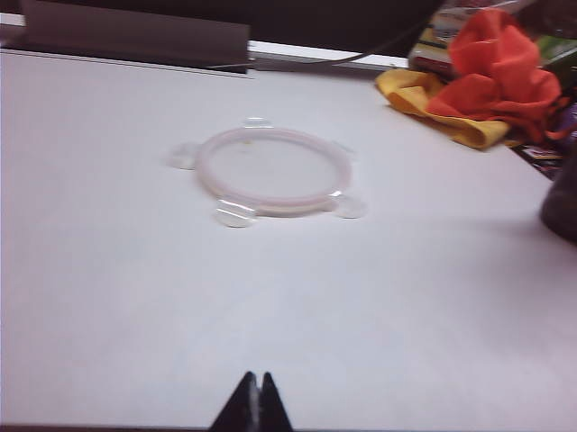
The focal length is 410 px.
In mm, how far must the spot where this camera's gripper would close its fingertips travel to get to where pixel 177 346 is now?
161

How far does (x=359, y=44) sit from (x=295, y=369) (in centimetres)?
65.7

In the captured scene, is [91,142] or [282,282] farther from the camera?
[91,142]

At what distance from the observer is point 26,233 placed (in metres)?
0.30

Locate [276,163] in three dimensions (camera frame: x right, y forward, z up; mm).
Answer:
(-18, 431, 54)

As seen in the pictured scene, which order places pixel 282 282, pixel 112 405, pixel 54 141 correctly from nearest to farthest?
pixel 112 405 < pixel 282 282 < pixel 54 141

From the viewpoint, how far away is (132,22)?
667 mm

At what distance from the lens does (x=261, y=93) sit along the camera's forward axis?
59.3cm

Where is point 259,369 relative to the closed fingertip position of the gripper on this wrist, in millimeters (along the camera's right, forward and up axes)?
(-11, 137, -51)

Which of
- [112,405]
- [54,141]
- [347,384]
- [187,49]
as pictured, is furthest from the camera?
[187,49]

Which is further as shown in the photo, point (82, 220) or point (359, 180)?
point (359, 180)

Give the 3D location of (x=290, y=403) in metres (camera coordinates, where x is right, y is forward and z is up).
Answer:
(-0.002, 0.218, -0.100)

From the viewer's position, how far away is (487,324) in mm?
279

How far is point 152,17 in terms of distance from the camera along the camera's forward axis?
66.6 cm

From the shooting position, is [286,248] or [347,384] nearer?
[347,384]

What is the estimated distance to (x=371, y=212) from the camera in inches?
14.70

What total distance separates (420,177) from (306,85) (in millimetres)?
286

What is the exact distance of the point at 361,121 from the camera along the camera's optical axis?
54.8 centimetres

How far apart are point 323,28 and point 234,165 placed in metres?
0.42

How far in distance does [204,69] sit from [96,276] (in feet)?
1.51

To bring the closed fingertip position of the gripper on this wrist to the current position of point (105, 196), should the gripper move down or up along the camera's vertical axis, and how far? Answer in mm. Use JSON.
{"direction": "up", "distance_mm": 53}

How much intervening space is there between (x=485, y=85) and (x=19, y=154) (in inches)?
21.88

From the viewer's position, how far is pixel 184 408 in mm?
211

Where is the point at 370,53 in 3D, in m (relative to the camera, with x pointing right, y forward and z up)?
(0.139, 0.749, 0.294)

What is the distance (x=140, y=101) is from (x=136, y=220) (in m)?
0.25

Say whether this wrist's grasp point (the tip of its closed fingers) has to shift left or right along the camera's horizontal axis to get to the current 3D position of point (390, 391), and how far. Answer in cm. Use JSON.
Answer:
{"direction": "right", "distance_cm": 6.3}

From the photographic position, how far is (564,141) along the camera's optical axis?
1.692ft
